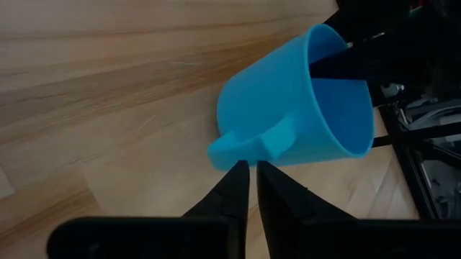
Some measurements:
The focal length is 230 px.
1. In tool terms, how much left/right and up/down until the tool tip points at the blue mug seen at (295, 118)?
Just 0.025 m to the right and 0.019 m up.
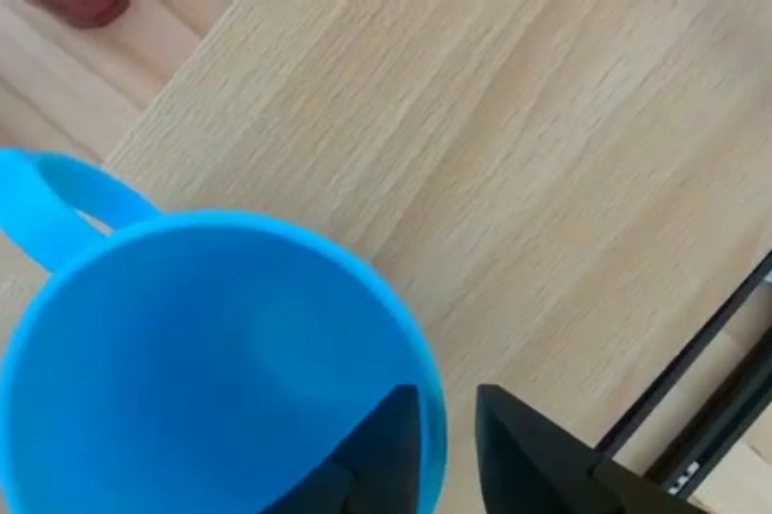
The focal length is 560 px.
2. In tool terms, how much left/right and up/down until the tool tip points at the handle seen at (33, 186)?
Just 0.087 m to the left and 0.040 m up.
